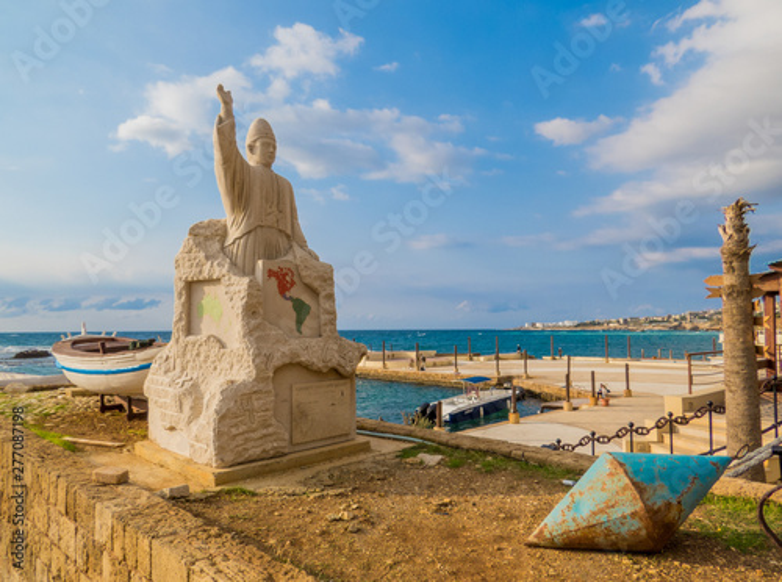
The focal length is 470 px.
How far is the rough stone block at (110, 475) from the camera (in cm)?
434.4
